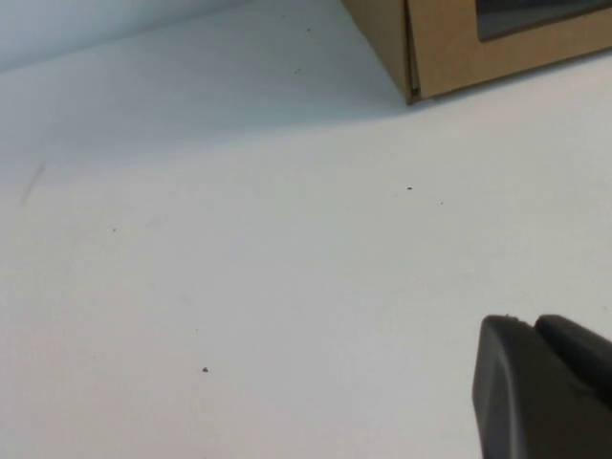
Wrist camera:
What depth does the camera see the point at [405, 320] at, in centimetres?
29.2 cm

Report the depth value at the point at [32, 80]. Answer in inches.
26.3 in

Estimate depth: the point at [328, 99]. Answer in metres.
0.483 m

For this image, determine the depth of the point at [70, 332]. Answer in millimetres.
341 mm

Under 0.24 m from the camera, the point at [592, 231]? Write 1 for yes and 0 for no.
0

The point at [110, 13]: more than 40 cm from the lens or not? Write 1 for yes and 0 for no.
1

